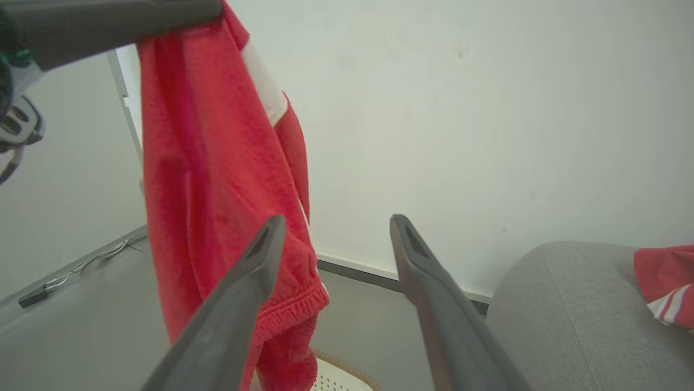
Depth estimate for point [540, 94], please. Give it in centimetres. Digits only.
43.5
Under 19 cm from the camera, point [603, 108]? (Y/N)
N
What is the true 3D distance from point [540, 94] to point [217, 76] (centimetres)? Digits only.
52.2
